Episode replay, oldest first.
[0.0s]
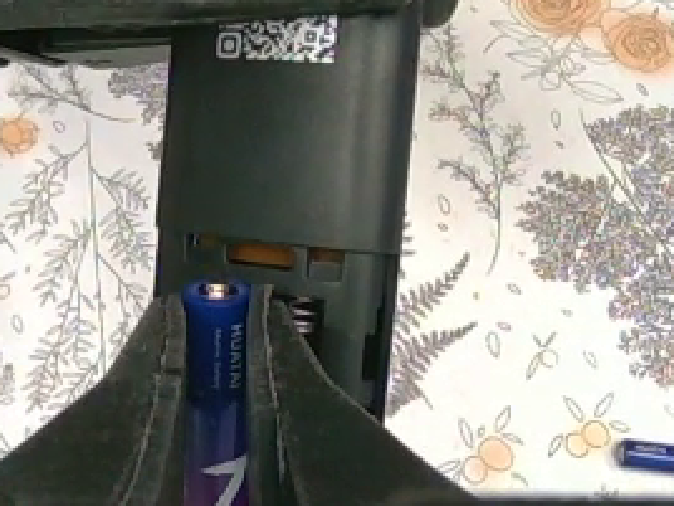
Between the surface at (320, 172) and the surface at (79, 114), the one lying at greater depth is the surface at (79, 114).
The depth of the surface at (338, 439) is 9.4 cm.
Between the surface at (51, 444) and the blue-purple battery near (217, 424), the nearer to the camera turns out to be the surface at (51, 444).
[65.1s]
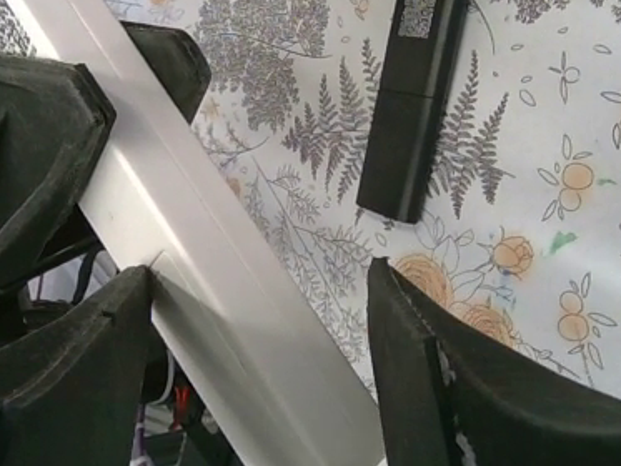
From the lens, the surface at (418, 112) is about 31.5 cm away.
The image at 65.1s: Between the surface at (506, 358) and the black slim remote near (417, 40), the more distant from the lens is the black slim remote near (417, 40).
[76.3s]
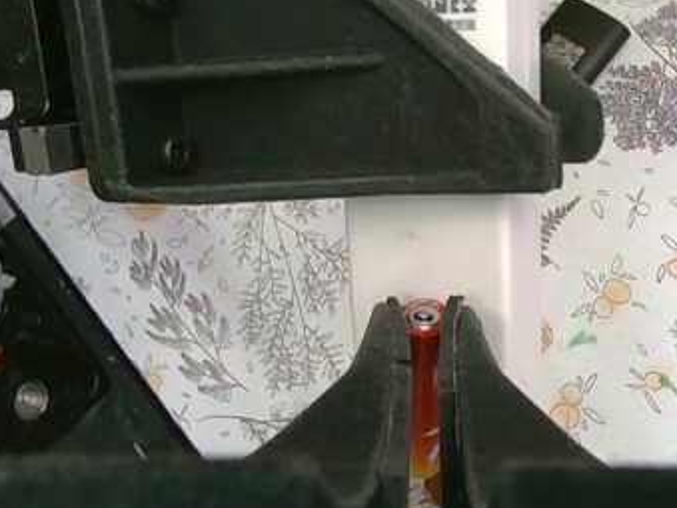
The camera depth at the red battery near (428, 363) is 11.3 cm.
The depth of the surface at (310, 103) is 14.4 cm.
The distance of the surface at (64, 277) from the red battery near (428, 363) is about 38.4 cm.
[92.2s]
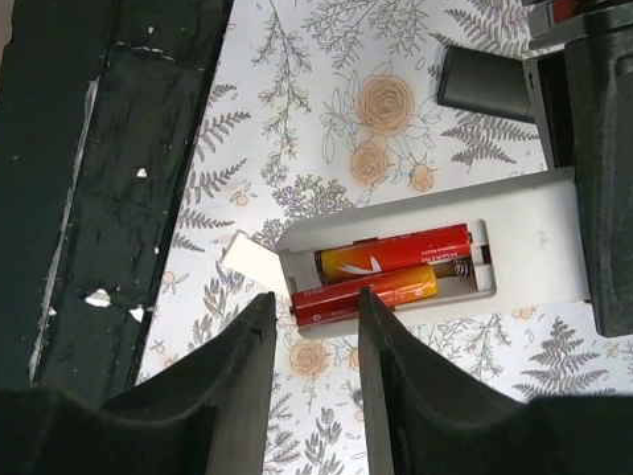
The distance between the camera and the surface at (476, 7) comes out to 34.5 cm.
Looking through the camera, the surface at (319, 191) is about 35.7 cm away.
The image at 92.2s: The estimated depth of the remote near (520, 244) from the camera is 14.2 cm.
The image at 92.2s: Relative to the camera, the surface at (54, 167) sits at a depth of 33.0 cm.
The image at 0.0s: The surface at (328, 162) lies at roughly 14.3 cm from the camera.
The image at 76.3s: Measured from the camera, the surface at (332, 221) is 40.8 cm away.
